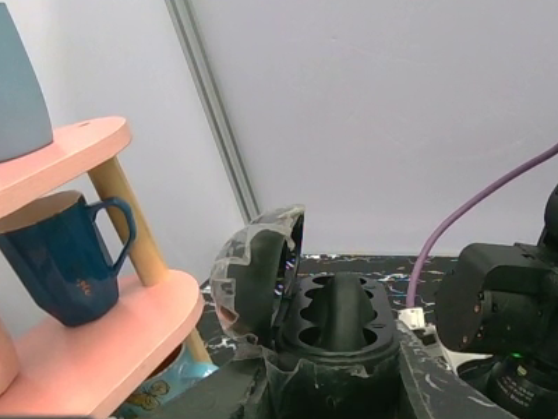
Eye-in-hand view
[INFO] range to the point at x=77, y=94: 804 millimeters
[INFO] depth to the point at x=431, y=154: 840 millimeters
[INFO] the point at x=529, y=31 compared to the point at x=70, y=127, nearer: The point at x=70, y=127
[INFO] additional distance the point at x=226, y=83 beyond the point at x=424, y=80: 183 millimeters
